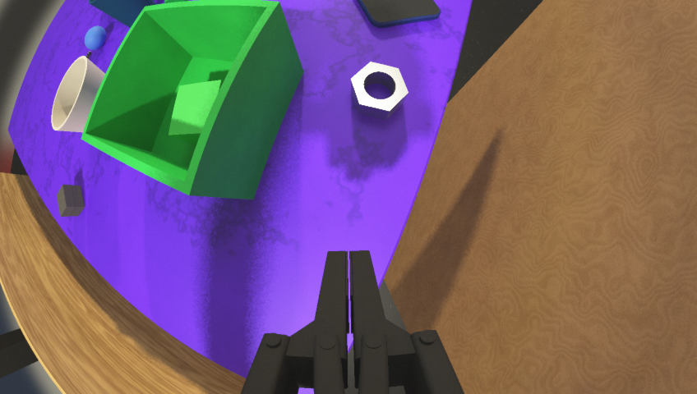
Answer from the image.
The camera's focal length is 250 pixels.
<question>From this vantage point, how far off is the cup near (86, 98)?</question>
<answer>12.6 cm.</answer>
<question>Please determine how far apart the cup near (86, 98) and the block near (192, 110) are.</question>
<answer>13.7 cm.</answer>
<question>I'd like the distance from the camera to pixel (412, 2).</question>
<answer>18.8 cm.</answer>
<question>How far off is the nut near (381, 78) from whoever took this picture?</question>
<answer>18.3 cm.</answer>
